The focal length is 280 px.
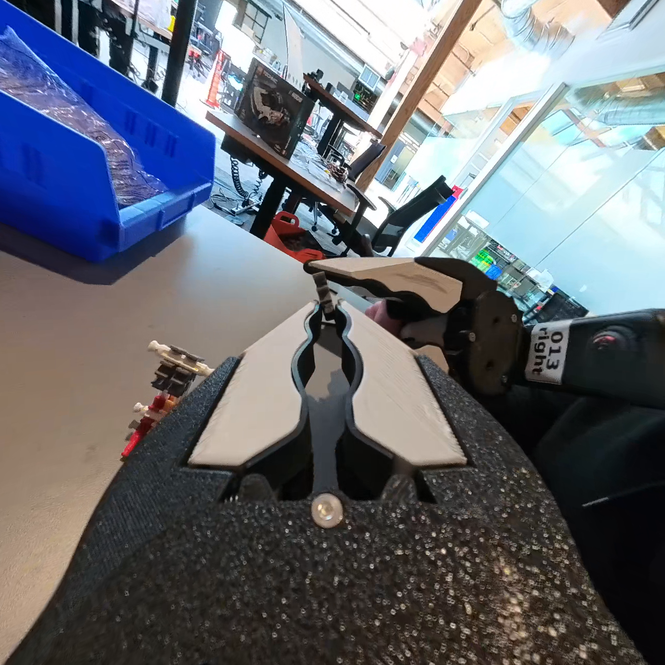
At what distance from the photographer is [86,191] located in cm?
19.8

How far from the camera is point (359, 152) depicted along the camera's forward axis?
14.889 ft

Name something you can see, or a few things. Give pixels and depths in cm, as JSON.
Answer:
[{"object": "blue bin", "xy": [108, 180], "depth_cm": 19.2}, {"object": "grey table", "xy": [108, 342], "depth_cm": 19.9}]

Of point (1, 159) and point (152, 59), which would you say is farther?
point (152, 59)

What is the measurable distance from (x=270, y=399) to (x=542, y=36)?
503.4 centimetres

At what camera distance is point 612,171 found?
2.85 m

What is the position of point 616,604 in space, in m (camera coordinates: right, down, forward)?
(0.189, 0.181, 0.186)

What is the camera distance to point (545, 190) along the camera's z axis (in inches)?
127.81

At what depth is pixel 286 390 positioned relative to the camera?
3.23 inches

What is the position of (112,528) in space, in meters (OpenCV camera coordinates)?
(-0.041, 0.037, 0.052)

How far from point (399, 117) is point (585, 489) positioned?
3.86 m

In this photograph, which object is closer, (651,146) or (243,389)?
(243,389)

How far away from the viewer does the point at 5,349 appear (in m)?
0.16

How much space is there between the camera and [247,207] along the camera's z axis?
7.660 feet

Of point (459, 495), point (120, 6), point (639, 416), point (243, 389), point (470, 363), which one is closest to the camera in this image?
point (459, 495)

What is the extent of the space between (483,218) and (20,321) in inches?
173.11

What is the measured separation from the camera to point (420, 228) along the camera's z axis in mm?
4767

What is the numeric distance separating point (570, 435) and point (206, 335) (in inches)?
14.44
